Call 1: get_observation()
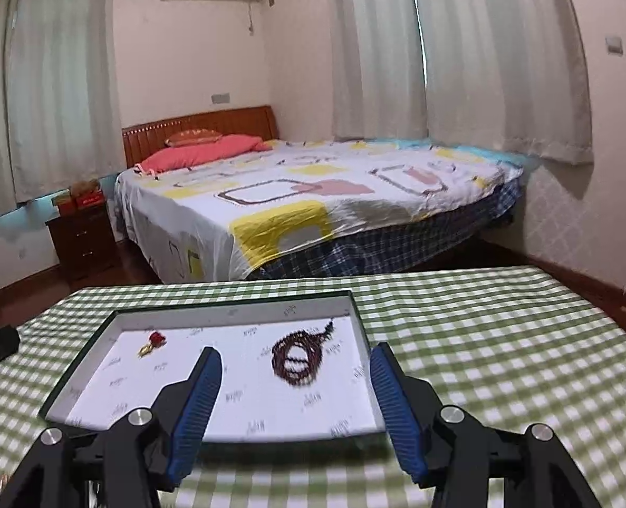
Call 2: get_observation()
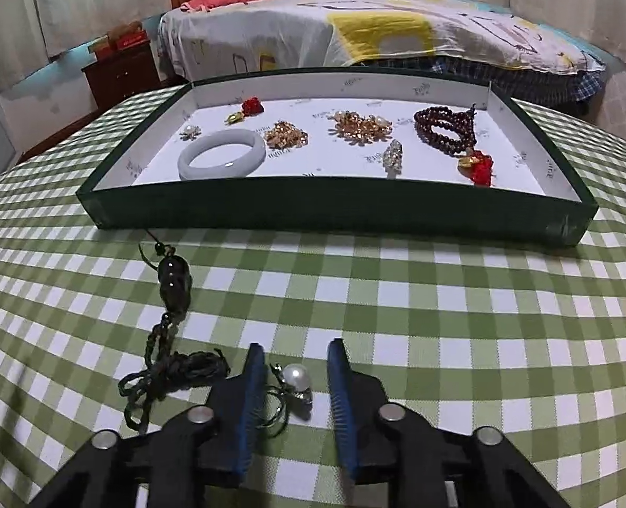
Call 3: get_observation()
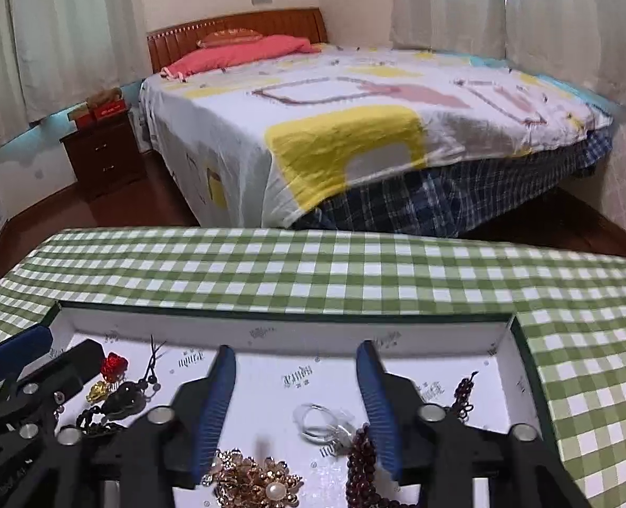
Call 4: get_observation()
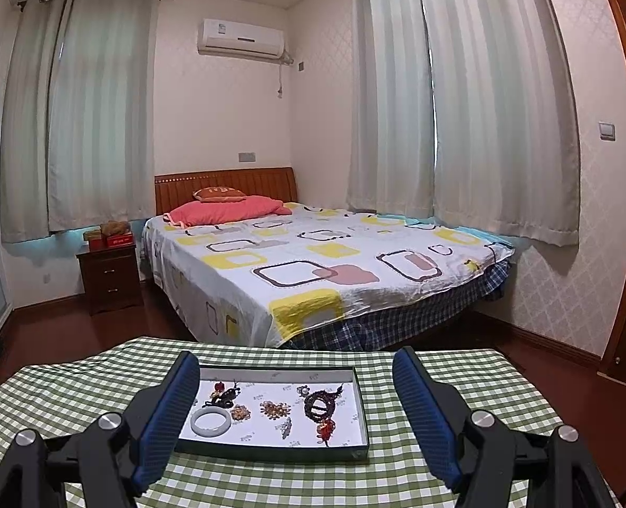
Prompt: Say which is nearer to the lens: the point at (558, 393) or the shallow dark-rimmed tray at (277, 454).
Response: The shallow dark-rimmed tray at (277, 454).

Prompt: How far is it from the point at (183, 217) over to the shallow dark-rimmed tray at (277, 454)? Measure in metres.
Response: Approx. 2.16 m.

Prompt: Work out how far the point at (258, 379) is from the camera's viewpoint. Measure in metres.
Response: Approx. 0.59 m.

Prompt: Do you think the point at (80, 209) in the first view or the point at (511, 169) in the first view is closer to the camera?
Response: The point at (511, 169) in the first view.

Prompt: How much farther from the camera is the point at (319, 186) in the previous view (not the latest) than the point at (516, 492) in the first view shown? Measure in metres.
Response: 0.31 m.

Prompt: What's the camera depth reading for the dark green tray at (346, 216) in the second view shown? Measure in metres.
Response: Approx. 0.17 m.

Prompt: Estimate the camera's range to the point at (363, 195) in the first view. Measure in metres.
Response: Approx. 0.79 m.

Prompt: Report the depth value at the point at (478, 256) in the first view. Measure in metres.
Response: Approx. 1.58 m.

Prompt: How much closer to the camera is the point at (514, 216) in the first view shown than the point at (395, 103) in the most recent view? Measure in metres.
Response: 0.54 m.

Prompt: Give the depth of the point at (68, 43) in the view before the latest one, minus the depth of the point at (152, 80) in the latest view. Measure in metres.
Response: -0.86 m.

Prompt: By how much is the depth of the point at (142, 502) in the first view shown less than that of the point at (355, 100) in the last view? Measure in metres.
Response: 2.20 m.

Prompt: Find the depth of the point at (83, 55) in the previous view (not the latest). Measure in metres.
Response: Approx. 1.41 m.

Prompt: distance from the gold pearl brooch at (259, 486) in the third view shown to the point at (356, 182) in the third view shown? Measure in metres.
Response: Approx. 0.34 m.

